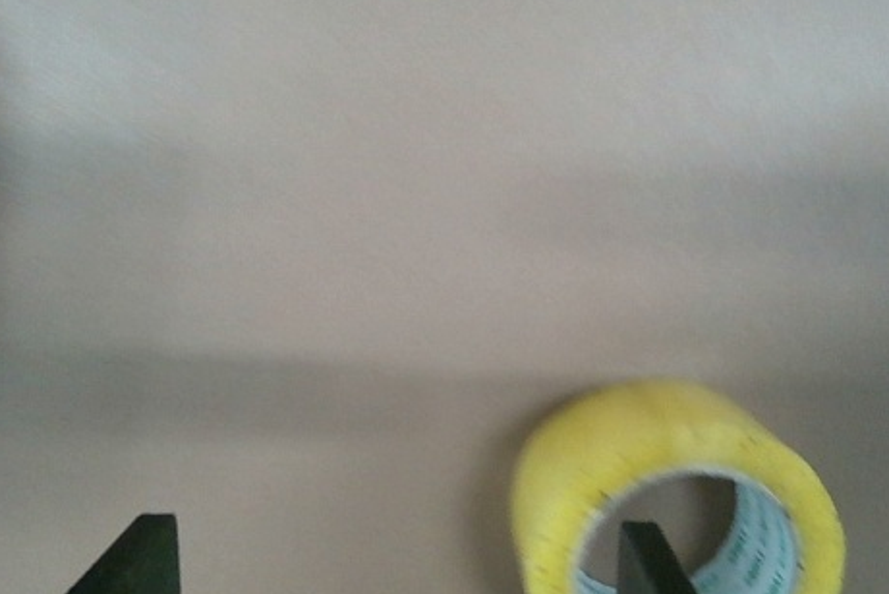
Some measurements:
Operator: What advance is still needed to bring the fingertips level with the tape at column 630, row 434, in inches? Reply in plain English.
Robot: Along the tool axis, the tape at column 630, row 434 sits beyond the tool tip by 3.6 in.
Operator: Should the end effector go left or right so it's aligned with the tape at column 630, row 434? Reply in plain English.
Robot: To bring the tool in line with the tape at column 630, row 434, nudge it right.
